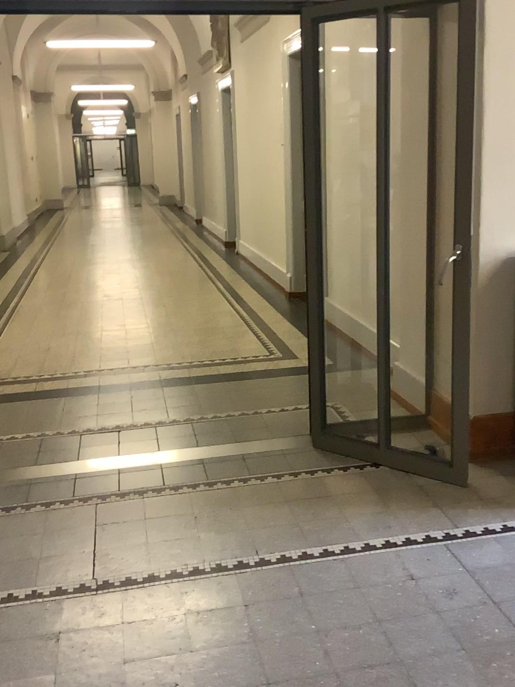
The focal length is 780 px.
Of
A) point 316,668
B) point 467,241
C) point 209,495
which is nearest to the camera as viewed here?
point 316,668

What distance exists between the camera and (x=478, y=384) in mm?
3759

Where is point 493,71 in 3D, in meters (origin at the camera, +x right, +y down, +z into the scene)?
(1.03, -1.19, 3.35)

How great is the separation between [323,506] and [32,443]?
166cm

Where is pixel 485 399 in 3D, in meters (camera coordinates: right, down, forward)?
(1.10, 0.27, 3.78)

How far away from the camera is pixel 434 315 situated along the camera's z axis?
11.4ft

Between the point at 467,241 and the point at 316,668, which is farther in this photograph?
the point at 467,241

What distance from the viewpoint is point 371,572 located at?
9.26 feet

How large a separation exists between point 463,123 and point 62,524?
7.59 feet

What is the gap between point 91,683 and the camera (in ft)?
7.58

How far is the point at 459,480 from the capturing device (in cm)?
346

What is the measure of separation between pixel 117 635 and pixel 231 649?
37 cm

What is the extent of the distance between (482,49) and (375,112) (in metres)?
0.71

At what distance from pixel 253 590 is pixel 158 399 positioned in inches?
85.8

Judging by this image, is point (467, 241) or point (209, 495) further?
point (209, 495)

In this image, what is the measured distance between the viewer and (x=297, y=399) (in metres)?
4.69

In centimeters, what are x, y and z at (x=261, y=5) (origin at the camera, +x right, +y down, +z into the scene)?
(2, -152, 344)

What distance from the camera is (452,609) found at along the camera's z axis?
2.58m

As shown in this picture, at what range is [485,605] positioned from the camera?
2585mm

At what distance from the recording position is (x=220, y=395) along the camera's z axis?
15.8 ft

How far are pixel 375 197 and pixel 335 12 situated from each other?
89 centimetres

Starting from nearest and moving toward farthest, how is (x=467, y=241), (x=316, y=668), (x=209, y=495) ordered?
(x=316, y=668)
(x=467, y=241)
(x=209, y=495)
